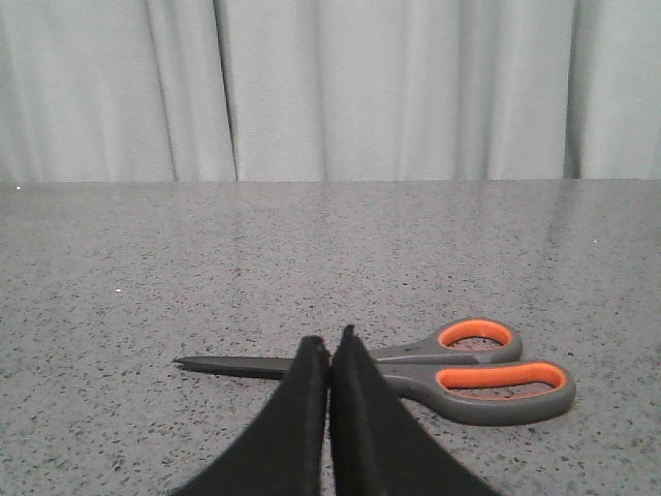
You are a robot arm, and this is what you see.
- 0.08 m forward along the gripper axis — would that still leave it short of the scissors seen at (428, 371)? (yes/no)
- yes
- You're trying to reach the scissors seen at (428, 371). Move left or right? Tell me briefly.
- Right, no doubt.
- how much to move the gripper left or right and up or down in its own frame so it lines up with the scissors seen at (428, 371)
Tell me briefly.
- Move 0.051 m right and 0.086 m down.
